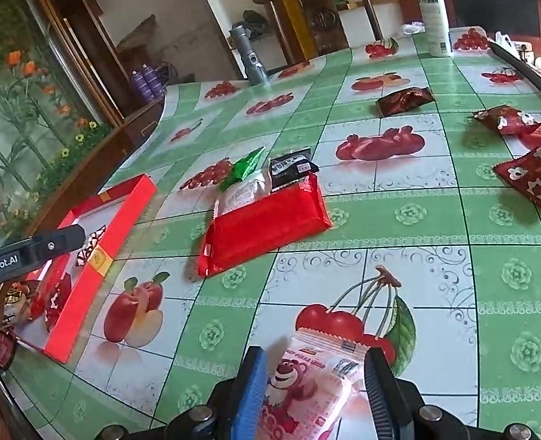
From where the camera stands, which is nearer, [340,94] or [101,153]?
[340,94]

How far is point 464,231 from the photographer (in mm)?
172

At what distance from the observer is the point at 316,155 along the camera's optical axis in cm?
31.3

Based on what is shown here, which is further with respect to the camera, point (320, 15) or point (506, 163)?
point (320, 15)

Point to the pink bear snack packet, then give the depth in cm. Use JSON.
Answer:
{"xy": [306, 406], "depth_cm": 11.7}

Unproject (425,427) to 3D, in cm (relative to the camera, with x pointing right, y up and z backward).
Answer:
(3.9, -5.2, -5.8)

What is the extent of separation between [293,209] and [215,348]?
11.6 cm

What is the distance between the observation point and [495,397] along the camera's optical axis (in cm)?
9.6

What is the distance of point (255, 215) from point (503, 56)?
0.529 metres

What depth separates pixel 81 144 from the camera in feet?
4.137

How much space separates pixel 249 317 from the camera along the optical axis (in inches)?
7.69

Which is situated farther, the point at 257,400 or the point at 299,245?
the point at 299,245

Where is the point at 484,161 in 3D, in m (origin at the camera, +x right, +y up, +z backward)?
(0.175, 0.058, -0.212)

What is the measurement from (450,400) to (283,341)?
0.329 ft

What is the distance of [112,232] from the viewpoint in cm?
33.8

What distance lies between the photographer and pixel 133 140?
1503 mm

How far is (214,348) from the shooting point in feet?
0.620

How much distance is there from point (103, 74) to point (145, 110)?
41.3 centimetres
